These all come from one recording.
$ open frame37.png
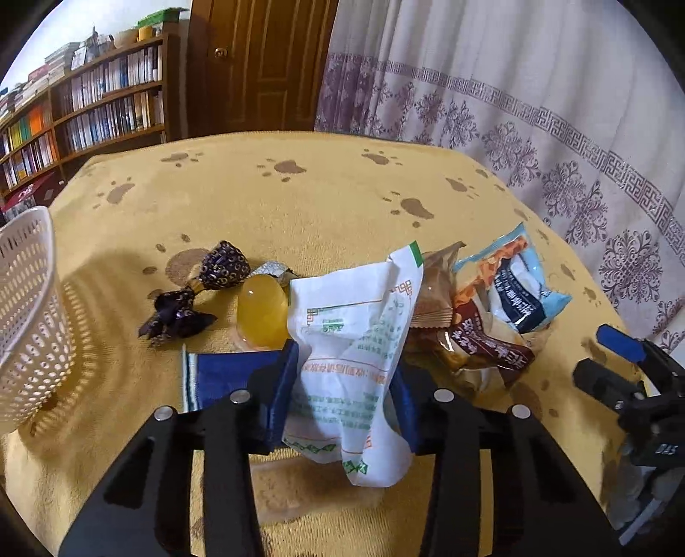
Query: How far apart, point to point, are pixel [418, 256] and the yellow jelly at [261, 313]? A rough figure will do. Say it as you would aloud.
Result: Eight centimetres.
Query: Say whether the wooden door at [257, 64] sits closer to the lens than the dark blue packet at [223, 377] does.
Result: No.
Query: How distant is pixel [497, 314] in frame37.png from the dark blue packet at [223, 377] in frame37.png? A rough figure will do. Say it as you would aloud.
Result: Nineteen centimetres.
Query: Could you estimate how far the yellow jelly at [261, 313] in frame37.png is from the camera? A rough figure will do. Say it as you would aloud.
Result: Fourteen centimetres.
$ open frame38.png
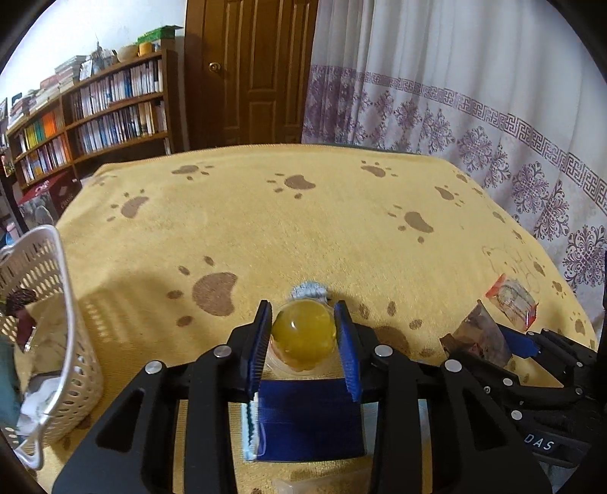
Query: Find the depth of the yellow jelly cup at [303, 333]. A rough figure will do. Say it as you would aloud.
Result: Ten centimetres.
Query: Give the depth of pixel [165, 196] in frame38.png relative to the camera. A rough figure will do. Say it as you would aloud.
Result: Twenty-six centimetres.
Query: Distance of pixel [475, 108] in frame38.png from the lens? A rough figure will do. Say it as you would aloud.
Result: Forty-three centimetres.
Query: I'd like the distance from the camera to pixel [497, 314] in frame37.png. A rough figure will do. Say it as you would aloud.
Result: Seventeen centimetres.
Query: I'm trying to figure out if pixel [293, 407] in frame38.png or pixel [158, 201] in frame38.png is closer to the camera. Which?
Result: Pixel [293, 407] in frame38.png.
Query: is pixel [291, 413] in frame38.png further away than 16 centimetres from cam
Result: No.
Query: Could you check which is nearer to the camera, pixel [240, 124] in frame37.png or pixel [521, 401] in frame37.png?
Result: Pixel [521, 401] in frame37.png.
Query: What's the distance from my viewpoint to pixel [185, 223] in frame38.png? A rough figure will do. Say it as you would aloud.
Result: Twenty-three centimetres.
